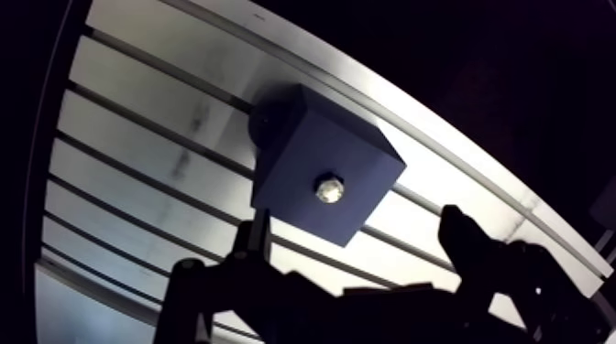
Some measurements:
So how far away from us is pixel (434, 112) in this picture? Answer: 27.5 cm.
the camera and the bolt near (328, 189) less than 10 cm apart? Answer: No.
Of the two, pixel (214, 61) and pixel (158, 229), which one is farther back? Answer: Pixel (158, 229).
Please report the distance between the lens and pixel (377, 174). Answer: 21.9 cm.
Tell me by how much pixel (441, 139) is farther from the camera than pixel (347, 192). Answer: 6.2 cm.
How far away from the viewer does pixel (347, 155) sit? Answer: 21.2 cm.
